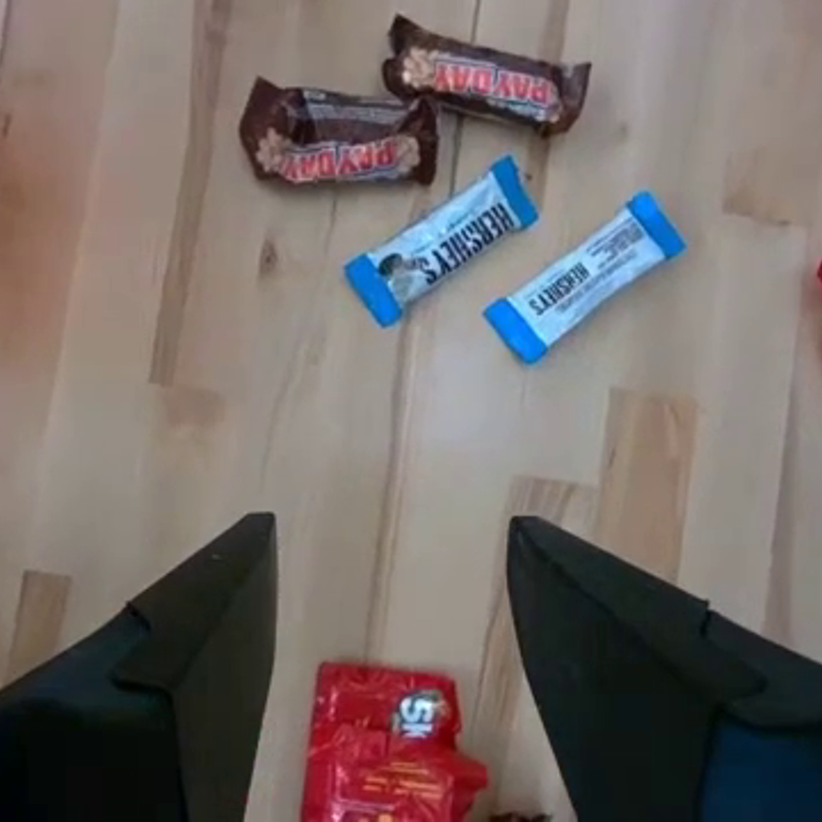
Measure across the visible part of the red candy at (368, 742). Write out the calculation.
Physical size ≈ 6.8 cm
Edge pixels: (309, 742), (457, 742)
Apparent size = 457 - 309 = 148 px
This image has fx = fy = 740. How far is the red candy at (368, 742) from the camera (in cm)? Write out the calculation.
Depth = focal length × physical size / apparent size = 740 × 6.8 / 148 = 34.0 cm
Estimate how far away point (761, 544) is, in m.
0.351
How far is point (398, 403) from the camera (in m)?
0.353
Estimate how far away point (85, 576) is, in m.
0.348
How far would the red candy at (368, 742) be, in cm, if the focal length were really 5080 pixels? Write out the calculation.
Depth = focal length × physical size / apparent size = 5080 × 6.8 / 148 = 233.4 cm
